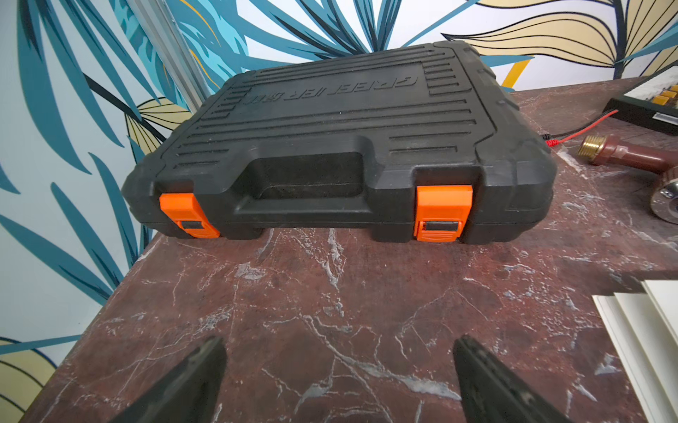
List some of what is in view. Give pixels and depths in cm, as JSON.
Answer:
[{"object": "black toolbox", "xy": [329, 139], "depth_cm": 20.8}]

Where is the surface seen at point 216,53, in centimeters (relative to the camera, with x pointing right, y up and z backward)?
(-19.9, 24.2, -38.8)

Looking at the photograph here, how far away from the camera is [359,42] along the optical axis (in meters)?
0.357

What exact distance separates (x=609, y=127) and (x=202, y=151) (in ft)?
1.484

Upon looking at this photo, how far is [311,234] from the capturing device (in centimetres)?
24.5

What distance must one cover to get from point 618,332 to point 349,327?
0.569 feet

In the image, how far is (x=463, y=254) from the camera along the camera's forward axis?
0.203m

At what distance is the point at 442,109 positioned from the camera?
211 millimetres

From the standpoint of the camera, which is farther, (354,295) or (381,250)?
(381,250)

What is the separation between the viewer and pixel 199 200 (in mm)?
206

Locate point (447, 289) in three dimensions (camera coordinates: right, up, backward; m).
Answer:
(0.086, -0.059, -0.187)

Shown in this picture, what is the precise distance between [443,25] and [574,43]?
18.6cm

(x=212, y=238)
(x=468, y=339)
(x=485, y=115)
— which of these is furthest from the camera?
(x=212, y=238)

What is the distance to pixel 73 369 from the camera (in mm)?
194

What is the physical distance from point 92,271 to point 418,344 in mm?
360

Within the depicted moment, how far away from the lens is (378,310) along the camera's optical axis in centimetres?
18.5

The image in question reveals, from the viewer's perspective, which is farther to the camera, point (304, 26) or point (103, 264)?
point (304, 26)

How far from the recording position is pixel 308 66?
0.352m
